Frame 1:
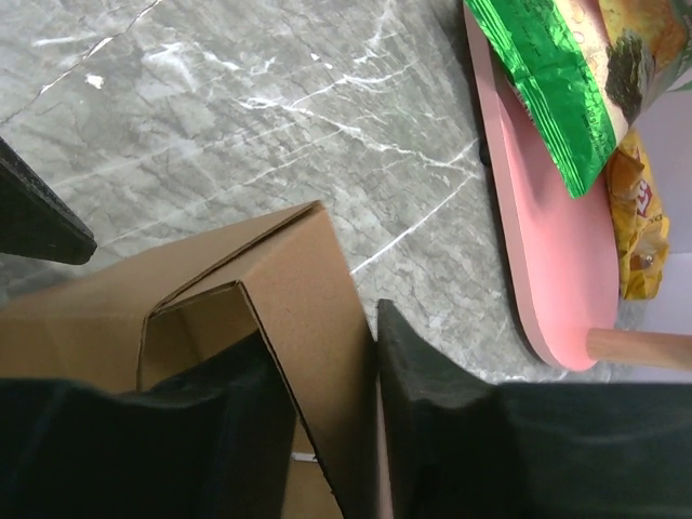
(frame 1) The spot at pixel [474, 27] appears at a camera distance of 32 cm.
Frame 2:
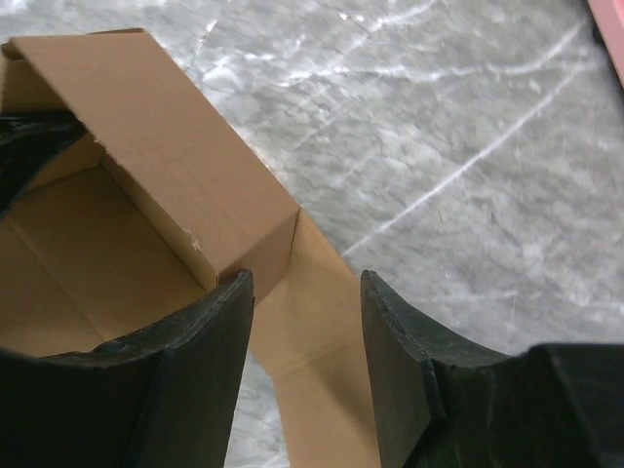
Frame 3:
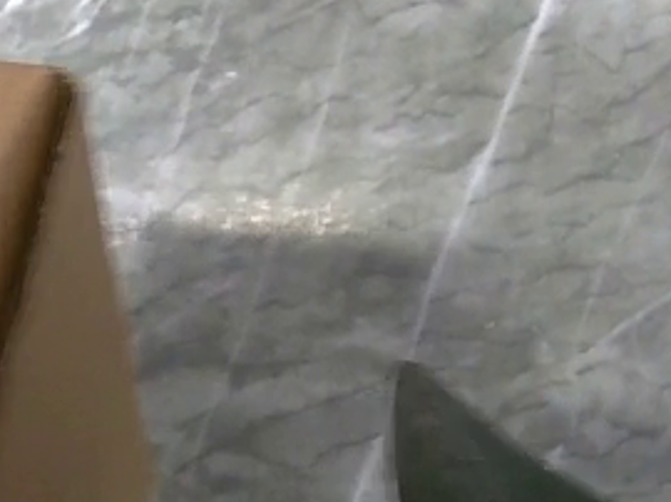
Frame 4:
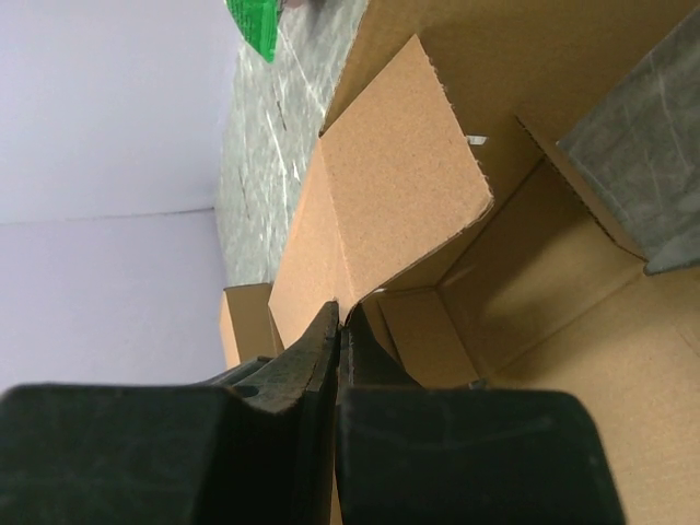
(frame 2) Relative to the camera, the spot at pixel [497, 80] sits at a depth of 25 cm.
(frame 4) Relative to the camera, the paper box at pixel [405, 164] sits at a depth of 10 cm.
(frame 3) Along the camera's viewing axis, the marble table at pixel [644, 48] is 22 cm out.
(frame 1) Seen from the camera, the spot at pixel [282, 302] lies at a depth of 10 cm.
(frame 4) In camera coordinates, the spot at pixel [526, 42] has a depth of 12 cm.
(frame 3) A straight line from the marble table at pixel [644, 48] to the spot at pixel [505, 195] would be 4 cm long.
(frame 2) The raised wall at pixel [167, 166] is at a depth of 14 cm.
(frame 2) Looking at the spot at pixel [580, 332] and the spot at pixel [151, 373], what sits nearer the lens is the spot at pixel [151, 373].
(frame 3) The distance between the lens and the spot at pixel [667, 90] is 22 cm.
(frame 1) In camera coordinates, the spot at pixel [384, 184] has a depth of 28 cm.
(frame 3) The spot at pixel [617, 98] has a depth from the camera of 22 cm.
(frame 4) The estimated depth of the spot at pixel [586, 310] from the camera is 17 cm.
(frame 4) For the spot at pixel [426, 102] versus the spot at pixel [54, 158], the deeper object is the spot at pixel [54, 158].
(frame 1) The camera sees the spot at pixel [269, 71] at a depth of 23 cm.
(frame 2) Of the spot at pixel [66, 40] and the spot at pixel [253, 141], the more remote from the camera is the spot at pixel [253, 141].
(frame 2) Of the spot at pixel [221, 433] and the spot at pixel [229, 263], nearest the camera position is the spot at pixel [221, 433].
